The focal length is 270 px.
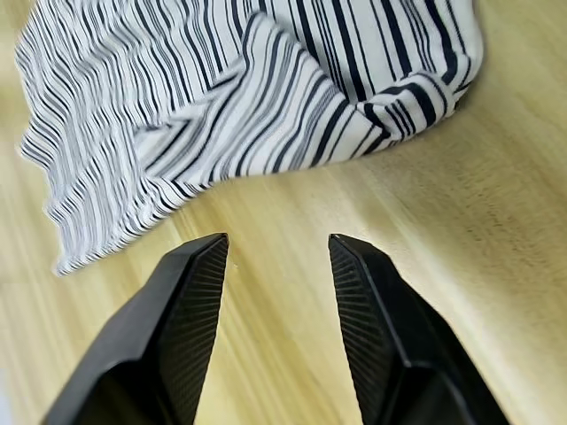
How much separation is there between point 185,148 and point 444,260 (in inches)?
6.22

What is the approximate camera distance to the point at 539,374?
3.88 inches

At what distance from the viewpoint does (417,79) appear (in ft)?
0.352

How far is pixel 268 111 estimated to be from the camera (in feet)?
0.449

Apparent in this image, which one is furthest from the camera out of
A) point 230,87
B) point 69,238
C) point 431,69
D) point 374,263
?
point 69,238

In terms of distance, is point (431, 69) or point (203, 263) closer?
point (203, 263)

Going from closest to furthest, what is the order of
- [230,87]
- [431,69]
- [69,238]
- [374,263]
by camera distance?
[374,263] < [431,69] < [230,87] < [69,238]

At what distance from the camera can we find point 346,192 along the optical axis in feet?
0.445

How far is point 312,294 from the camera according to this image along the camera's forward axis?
6.07 inches

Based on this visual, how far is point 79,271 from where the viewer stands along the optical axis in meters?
0.318

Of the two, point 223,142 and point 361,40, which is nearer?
point 361,40

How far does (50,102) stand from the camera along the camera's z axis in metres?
0.315

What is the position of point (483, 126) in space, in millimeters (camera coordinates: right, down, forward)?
(76, -39, 103)

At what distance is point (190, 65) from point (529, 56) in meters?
0.175

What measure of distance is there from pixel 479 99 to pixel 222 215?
0.150 metres

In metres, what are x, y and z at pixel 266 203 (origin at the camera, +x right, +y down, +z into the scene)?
(-0.012, -0.015, 0.165)

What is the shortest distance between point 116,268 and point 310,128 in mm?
246

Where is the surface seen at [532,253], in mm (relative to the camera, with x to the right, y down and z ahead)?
(91, 10, 99)

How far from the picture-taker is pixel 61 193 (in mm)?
322

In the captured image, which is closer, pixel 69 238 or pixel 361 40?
pixel 361 40

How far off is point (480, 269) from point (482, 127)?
0.056 meters

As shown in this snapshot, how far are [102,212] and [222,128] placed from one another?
192 millimetres

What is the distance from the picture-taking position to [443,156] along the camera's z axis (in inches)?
4.37
